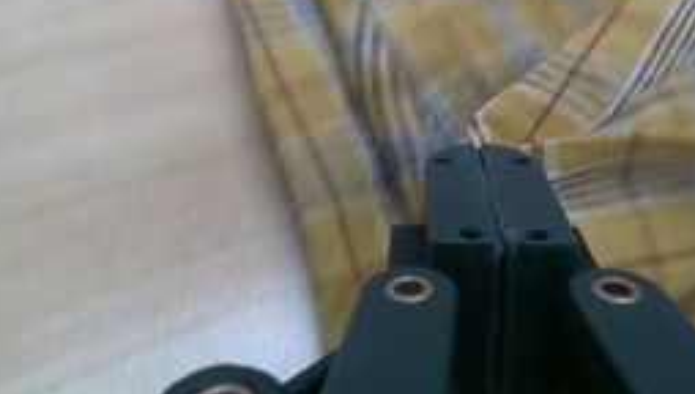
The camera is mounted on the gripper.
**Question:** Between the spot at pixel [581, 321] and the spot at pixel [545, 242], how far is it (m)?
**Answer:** 0.013 meters

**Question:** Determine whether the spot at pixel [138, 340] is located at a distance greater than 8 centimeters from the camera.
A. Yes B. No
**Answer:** A

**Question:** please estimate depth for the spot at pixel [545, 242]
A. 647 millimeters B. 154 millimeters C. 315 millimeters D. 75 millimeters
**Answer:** D

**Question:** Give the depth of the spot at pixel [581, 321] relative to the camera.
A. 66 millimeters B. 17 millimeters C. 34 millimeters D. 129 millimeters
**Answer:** A

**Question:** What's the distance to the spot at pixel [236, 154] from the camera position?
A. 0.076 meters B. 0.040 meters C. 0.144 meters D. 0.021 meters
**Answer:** C

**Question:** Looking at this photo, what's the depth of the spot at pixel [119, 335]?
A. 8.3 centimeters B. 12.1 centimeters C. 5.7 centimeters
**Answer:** B

